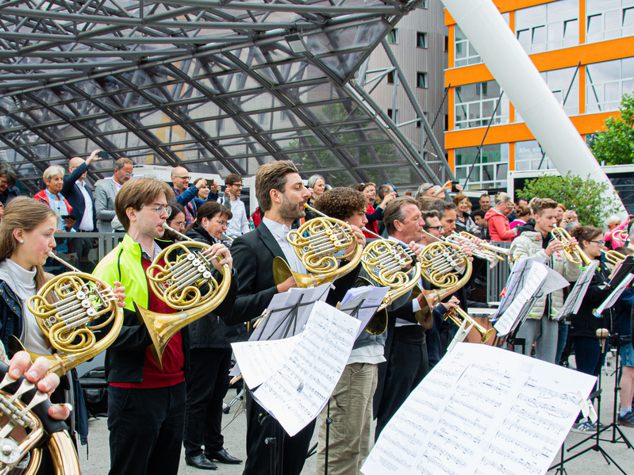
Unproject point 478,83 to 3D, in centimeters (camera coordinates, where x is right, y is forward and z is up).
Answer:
(865, 4571, 828)

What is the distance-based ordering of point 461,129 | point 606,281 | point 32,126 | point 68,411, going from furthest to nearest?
point 461,129, point 32,126, point 606,281, point 68,411

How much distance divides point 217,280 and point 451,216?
469 cm

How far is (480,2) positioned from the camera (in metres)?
20.8

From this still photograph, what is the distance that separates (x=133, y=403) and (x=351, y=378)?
1.74 m

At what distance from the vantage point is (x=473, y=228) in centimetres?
1224

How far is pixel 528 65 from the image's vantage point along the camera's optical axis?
22107mm

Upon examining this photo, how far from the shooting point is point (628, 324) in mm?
9642

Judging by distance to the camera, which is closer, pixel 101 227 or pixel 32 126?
pixel 101 227

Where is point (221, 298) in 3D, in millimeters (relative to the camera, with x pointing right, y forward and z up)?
(-542, 4474, -346)

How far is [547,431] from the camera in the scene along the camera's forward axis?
7.34 feet

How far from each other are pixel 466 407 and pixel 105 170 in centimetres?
2920

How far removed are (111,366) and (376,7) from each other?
1542 cm

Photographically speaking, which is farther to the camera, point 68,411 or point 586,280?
point 586,280

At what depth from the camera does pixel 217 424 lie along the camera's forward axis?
6.96 metres

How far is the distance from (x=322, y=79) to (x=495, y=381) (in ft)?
67.9

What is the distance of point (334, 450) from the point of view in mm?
5175

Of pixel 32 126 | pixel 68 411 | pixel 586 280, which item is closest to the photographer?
pixel 68 411

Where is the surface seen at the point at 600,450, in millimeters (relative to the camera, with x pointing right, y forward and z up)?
(2354, 6895, -1801)

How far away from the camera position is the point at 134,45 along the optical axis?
789 inches

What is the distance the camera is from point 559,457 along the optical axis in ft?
23.2

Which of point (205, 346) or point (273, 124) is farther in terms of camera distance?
point (273, 124)

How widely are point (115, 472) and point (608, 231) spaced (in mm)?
11382
